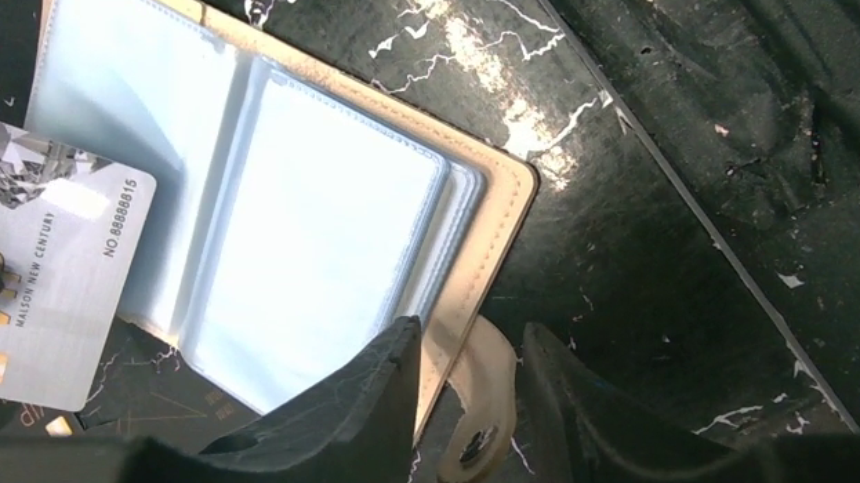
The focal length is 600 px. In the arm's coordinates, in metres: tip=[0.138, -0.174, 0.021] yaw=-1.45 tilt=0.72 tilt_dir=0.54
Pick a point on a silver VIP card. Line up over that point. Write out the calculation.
Silver VIP card: at (31, 202)
Going straight down, the gripper lands at: (477, 325)
Error right in the image ≈ -0.116 m
Error up in the image ≈ 0.031 m
Image right, in the arm's axes = (cos(yaw), sin(yaw)) = (cos(-1.45), sin(-1.45)) = (0.121, -0.993)
Image up, in the arm's axes = (-sin(yaw), cos(yaw)) = (0.993, 0.121)
Move = error right * image right + error up * image up = -0.116 * (0.121, -0.993) + 0.031 * (0.993, 0.121) = (0.017, 0.119) m
Goal = tip + move = (0.138, -0.174) + (0.017, 0.119) = (0.155, -0.055) m
Length of the move = sqrt(0.017^2 + 0.119^2) = 0.120 m
Lined up already (within 0.02 m)? 0.120 >= 0.02, so no
